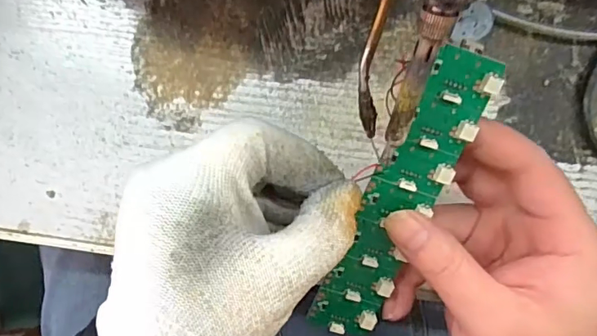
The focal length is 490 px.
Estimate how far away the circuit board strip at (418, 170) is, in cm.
21.6
